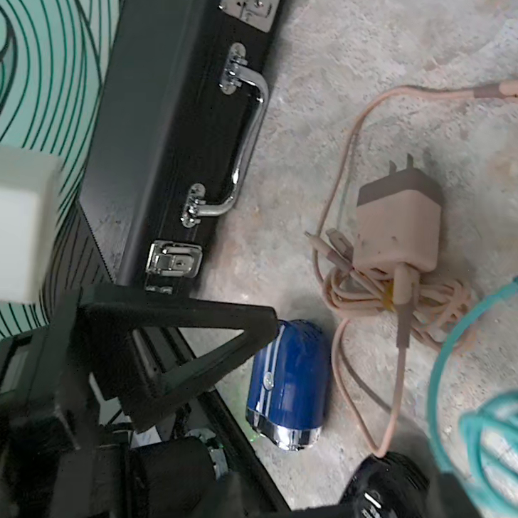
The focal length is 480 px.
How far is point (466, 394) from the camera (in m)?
0.23
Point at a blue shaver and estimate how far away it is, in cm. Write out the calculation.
Position in the image: (286, 381)
Endpoints: (250, 380), (329, 389)
Apparent size = √((329 − 250)² + (389 − 380)²) = 80 px
Physical size ≈ 5.1 cm
Distance from the camera = focal length × physical size ÷ apparent size = 480 × 5.1 ÷ 80 = 30.6 cm
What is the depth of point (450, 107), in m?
0.26
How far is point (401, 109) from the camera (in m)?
0.28
